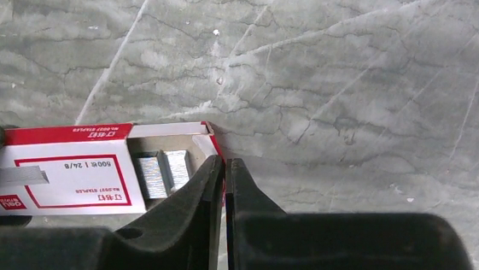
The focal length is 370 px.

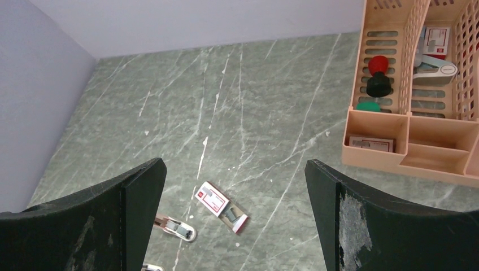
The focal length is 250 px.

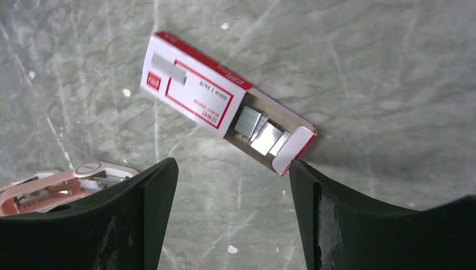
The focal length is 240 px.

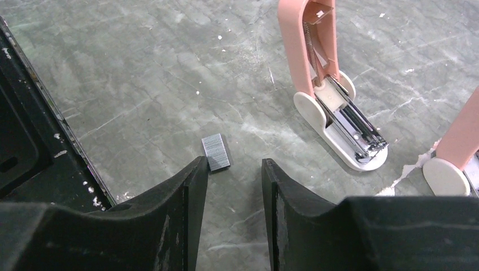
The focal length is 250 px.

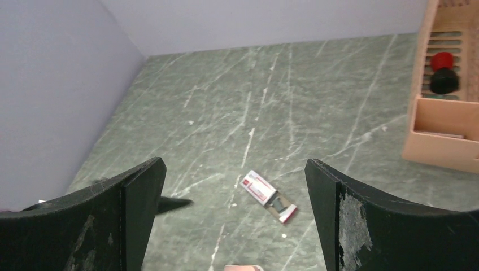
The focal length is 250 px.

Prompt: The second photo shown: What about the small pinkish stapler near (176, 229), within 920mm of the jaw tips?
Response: Yes

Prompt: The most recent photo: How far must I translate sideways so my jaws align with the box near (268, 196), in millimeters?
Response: right: 50

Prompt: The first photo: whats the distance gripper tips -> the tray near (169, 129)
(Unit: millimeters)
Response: 26

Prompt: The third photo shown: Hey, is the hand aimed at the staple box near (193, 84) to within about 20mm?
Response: No

